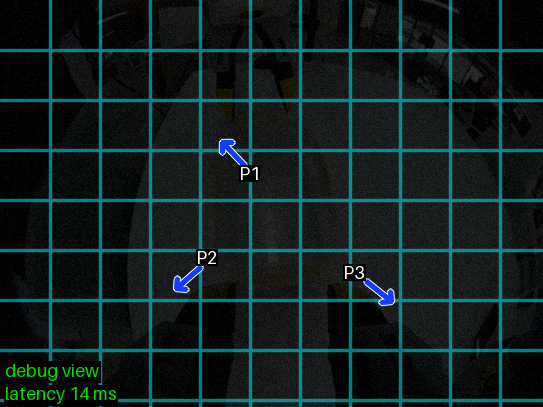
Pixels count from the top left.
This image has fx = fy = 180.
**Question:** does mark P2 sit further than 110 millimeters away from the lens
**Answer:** Yep.

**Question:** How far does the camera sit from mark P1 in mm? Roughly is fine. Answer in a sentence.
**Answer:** Mark P1 appears at a camera distance of 276 millimeters.

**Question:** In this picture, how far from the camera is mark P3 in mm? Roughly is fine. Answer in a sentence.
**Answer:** In camera coordinates, mark P3 has a depth of 180 millimeters.

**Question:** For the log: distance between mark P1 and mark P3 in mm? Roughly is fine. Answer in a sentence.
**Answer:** The real-world distance between mark P1 and mark P3 is approximately 351 millimeters.

